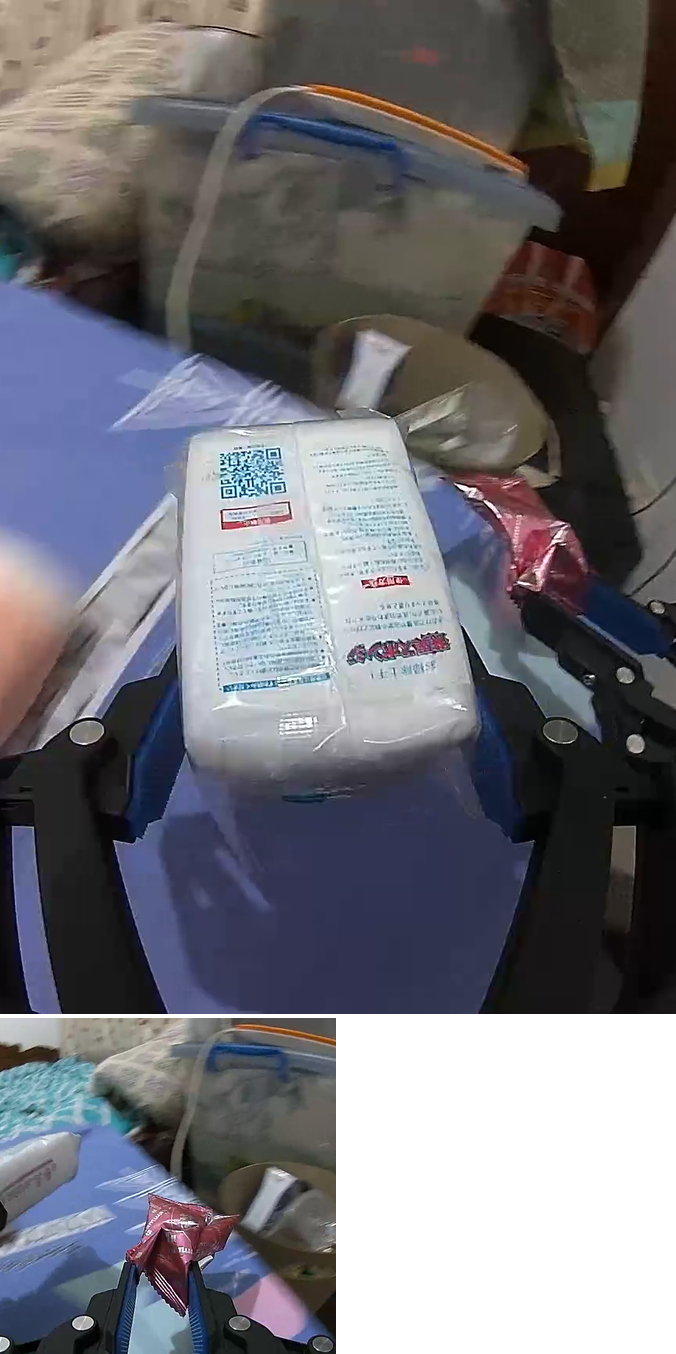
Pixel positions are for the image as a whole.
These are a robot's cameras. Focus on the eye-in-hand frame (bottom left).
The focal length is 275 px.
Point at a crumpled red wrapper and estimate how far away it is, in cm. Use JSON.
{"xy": [179, 1237], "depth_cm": 13.6}
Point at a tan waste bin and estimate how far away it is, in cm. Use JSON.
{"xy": [298, 1252], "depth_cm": 24.6}
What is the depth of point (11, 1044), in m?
1.773
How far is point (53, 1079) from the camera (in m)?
1.678
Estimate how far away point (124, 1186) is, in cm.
34.4
